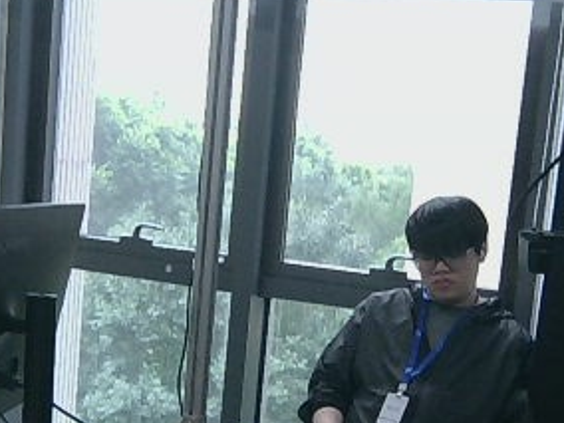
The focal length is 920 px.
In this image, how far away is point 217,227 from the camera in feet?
4.768

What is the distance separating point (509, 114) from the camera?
268.3 centimetres

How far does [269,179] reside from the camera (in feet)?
9.261

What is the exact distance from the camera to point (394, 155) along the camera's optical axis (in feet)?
9.080

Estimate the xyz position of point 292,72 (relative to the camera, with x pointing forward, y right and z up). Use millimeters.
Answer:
(2823, 33, 417)

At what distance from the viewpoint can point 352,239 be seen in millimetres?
2805

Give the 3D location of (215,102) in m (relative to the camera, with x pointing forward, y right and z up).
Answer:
(1.451, -0.103, 0.169)

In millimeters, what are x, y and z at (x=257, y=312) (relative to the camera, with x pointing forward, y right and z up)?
(2842, -77, -314)

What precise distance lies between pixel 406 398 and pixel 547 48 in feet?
3.602

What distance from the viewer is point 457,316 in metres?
2.315

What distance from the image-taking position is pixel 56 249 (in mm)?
1433

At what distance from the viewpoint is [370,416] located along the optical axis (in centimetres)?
220.4

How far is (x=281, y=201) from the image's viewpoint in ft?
9.324
